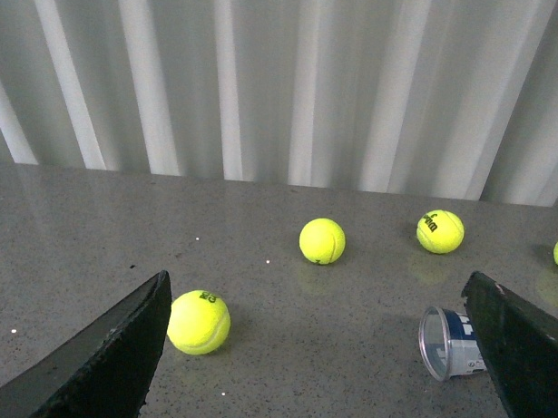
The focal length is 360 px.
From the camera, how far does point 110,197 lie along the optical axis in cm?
66.8

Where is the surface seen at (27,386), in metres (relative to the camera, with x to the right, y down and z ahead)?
(-0.042, 0.030, 0.061)

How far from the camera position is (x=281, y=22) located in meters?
0.591

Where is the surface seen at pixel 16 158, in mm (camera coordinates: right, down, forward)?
(-563, -109, 777)

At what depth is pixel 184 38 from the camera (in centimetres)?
62.4

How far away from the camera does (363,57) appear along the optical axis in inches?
24.23

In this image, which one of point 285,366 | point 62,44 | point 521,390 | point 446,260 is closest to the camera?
point 521,390

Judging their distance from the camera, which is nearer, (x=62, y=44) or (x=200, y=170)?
(x=62, y=44)

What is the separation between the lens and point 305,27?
58.2 cm

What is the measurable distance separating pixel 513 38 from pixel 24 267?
803mm

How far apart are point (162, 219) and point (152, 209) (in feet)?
0.137

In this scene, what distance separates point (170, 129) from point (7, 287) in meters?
0.373

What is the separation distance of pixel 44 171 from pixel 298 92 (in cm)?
54.1

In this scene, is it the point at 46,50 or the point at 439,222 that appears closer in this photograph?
the point at 439,222

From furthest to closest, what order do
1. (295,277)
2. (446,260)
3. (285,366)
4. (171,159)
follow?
(171,159)
(446,260)
(295,277)
(285,366)

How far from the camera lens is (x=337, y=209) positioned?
673 mm

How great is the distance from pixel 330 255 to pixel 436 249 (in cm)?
17.3

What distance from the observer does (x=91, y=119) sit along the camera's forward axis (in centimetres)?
69.1

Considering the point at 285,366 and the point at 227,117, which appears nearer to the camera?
the point at 285,366

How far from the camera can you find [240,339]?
41.0cm

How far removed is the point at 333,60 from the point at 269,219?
29.2 cm

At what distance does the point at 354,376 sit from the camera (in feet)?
1.239

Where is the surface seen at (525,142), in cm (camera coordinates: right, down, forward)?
(46.1, -12.4, 66.6)
